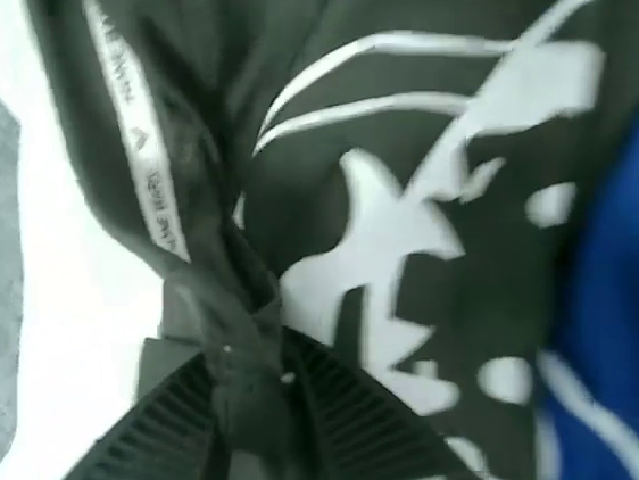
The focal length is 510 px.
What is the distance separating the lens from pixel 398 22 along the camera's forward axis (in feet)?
0.435

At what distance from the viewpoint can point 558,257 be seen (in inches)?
4.95

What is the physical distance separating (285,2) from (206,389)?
9.4 centimetres

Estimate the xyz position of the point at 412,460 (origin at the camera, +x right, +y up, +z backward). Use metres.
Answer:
(0.015, -0.037, -0.085)

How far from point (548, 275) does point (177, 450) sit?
0.092 m

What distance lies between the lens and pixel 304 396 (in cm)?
10.3

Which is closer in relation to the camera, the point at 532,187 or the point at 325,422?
the point at 325,422

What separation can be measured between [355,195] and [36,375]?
0.116m

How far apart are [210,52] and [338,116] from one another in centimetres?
3.5

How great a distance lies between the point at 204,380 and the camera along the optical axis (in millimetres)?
107

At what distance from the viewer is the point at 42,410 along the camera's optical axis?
6.09 inches

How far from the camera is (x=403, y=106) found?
12.4 centimetres

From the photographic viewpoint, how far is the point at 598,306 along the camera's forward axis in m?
0.121

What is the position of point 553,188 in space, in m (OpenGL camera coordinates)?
(0.055, 0.012, -0.123)

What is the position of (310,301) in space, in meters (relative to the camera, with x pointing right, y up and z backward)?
(-0.002, -0.015, -0.120)

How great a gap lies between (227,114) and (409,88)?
0.046m

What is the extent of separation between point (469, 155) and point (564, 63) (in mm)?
32

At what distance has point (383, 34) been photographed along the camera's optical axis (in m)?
0.133

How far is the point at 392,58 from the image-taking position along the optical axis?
13.0cm

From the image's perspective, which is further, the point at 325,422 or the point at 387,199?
the point at 387,199
